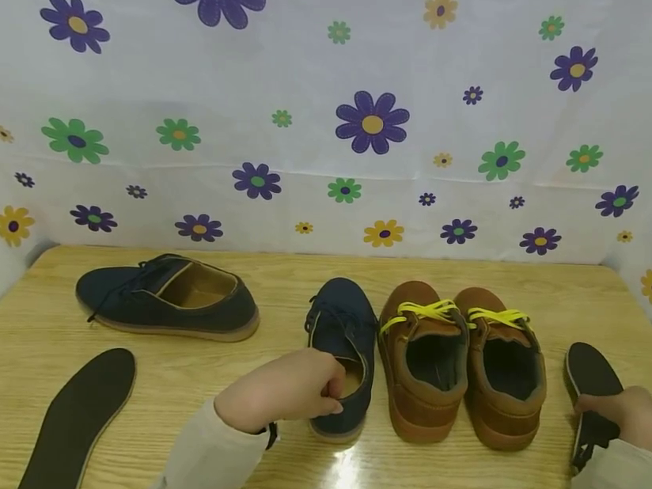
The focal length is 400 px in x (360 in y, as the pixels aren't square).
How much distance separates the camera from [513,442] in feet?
1.424

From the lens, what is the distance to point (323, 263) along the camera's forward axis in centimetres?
71.0

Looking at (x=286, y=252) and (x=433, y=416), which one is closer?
(x=433, y=416)

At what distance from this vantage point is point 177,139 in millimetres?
588

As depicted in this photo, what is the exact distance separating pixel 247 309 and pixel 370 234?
240 mm

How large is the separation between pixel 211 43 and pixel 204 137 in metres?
0.134

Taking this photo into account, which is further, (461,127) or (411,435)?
(461,127)

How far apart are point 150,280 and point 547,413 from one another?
0.556 metres

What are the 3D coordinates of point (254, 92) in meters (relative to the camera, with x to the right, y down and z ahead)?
(-0.087, -0.213, 0.535)

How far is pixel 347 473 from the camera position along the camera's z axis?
0.449 m

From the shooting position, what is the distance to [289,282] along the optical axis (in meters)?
0.673

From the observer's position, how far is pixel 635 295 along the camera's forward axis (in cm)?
62.8

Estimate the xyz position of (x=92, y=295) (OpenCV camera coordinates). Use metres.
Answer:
(-0.308, 0.076, 0.601)

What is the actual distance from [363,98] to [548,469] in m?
0.554

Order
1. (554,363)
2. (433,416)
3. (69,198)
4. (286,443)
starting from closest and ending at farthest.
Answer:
(433,416)
(286,443)
(554,363)
(69,198)

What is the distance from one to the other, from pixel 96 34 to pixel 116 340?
0.411 metres

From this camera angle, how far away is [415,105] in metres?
0.528

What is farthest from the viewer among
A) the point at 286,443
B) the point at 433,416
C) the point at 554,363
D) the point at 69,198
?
the point at 69,198

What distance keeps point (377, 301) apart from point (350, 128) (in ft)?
0.940

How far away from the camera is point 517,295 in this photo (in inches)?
25.50

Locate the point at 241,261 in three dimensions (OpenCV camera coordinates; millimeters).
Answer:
(-140, 32, 718)

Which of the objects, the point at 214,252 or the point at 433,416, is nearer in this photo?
the point at 433,416

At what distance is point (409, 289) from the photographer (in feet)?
1.966
